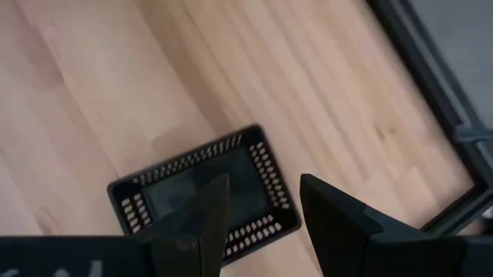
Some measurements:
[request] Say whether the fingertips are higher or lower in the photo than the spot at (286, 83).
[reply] Lower.
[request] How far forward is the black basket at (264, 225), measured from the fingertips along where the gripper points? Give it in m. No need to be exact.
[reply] 0.13 m.
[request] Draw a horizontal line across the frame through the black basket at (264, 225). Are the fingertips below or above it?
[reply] Above.
